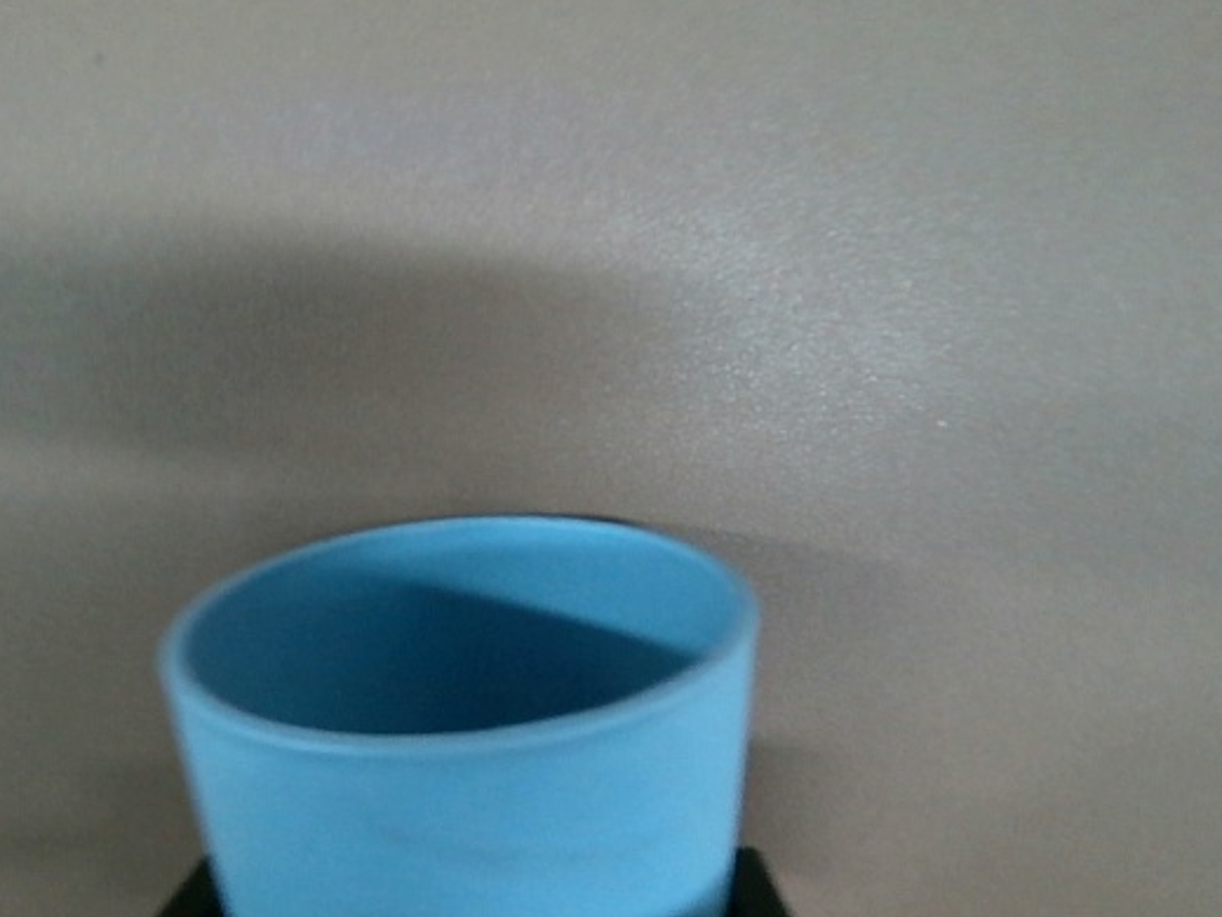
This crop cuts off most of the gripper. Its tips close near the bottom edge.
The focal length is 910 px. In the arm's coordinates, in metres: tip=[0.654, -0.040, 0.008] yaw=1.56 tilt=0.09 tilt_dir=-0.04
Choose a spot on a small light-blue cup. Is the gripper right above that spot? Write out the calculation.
Small light-blue cup: at (468, 791)
Going straight down, the gripper lands at: (486, 856)
Gap right in the picture ~ 0.004 m
Gap up in the picture ~ 0.046 m
Picture right, in the arm's axes = (cos(yaw), sin(yaw)) = (cos(1.56), sin(1.56)) = (0.011, 1.000)
Picture up, in the arm's axes = (-sin(yaw), cos(yaw)) = (-1.000, 0.011)
Move = gap right * picture right + gap up * picture up = 0.004 * (0.011, 1.000) + 0.046 * (-1.000, 0.011) = (-0.046, 0.005) m
Target = tip + move = (0.654, -0.040) + (-0.046, 0.005) = (0.608, -0.035) m
Distance to move = sqrt((-0.046)**2 + 0.005**2) = 0.046 m
Lined up (within 0.02 m)? 0.046 >= 0.02, so no
